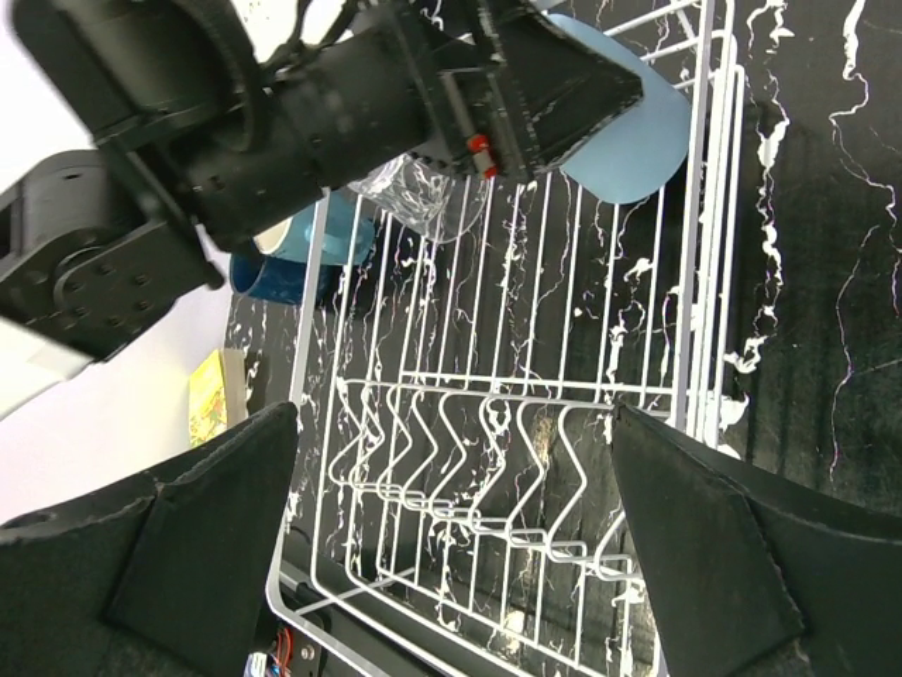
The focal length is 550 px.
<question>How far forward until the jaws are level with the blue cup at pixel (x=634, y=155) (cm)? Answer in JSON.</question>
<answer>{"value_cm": 20.3}</answer>
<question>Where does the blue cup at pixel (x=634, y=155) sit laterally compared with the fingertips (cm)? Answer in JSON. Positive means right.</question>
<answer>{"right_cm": 10.4}</answer>
